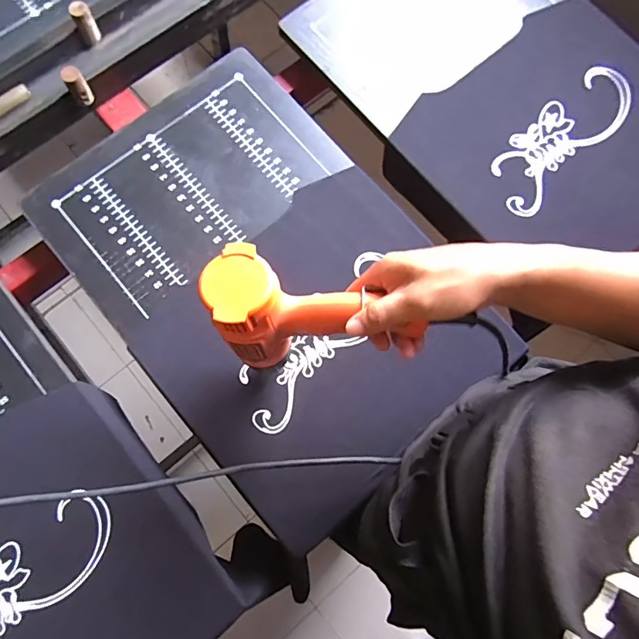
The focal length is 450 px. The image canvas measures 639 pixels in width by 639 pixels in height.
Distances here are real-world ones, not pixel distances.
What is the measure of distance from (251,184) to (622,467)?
53.0 centimetres

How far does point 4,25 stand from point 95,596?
32.28 inches

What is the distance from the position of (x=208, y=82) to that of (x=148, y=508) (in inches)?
23.55

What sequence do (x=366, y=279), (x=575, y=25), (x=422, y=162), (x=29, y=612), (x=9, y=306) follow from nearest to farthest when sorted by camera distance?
1. (x=366, y=279)
2. (x=29, y=612)
3. (x=9, y=306)
4. (x=422, y=162)
5. (x=575, y=25)

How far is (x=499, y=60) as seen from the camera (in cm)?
70.9

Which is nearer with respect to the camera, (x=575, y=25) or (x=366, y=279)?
(x=366, y=279)

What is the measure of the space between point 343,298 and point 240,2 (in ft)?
1.935

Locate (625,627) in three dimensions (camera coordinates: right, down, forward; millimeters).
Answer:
(131, 133, 196)

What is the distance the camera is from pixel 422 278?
0.339 metres

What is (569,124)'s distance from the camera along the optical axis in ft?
2.285

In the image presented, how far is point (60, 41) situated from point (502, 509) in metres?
0.800

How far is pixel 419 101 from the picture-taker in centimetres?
69.0

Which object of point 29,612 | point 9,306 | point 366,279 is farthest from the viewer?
point 9,306

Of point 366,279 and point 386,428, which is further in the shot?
point 386,428

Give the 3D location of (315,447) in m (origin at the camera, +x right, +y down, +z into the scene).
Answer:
(-0.006, 0.161, 0.551)

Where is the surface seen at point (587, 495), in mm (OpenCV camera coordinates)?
(163, 108, 279)

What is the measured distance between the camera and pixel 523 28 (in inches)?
28.56

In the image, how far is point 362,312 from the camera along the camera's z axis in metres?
0.355

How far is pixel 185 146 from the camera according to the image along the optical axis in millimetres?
635

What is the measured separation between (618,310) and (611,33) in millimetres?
617

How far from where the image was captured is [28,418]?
52.7 centimetres

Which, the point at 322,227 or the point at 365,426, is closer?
the point at 365,426

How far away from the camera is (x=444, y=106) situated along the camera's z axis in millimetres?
690
